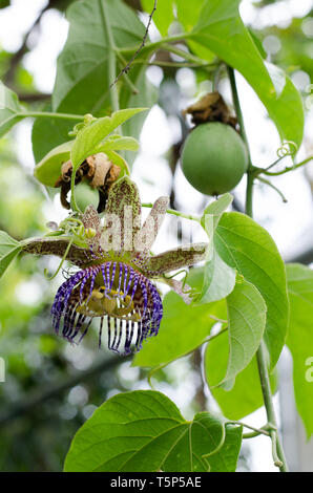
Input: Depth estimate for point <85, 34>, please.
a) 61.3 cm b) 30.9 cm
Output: a
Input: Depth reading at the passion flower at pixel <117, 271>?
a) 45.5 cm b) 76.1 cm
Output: a
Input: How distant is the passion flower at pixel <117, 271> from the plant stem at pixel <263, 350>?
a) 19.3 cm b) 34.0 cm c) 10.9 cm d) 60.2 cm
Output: c
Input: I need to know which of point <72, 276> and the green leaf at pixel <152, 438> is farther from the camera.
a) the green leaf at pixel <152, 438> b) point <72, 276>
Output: a
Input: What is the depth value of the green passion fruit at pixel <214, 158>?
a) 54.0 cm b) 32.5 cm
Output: a
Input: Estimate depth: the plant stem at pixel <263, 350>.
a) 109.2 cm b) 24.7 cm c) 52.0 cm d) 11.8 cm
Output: c
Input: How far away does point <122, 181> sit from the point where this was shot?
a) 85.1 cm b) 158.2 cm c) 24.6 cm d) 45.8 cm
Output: d
